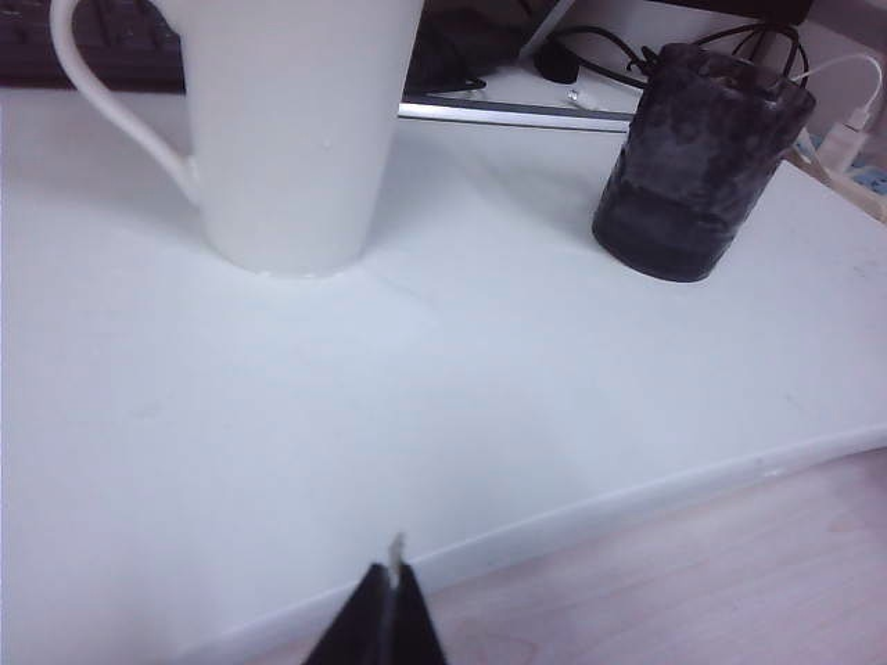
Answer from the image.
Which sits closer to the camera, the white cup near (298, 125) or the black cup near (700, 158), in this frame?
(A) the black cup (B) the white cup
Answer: (B)
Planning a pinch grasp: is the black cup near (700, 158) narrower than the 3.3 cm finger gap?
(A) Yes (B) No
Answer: (B)
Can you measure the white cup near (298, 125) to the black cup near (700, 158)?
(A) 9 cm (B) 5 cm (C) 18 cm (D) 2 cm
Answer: (C)
